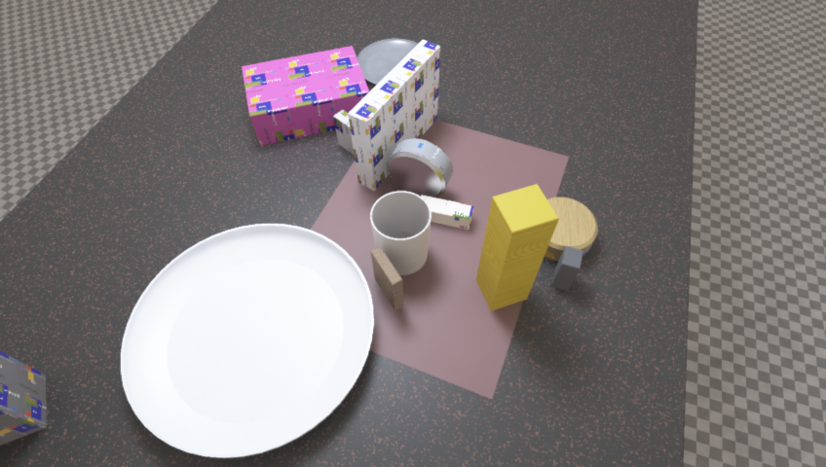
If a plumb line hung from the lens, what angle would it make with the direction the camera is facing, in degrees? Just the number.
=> 34
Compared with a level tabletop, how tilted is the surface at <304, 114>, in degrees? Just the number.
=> 90
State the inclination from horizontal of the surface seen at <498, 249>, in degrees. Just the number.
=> 90
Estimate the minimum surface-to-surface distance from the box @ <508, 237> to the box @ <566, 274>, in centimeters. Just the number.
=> 4
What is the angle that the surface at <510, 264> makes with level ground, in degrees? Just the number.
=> 90
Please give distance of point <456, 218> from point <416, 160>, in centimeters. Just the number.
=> 9
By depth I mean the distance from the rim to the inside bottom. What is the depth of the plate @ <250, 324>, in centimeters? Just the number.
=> 3
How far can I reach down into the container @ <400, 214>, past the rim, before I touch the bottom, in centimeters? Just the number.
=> 8
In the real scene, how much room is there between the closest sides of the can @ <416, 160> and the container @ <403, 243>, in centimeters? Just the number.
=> 6
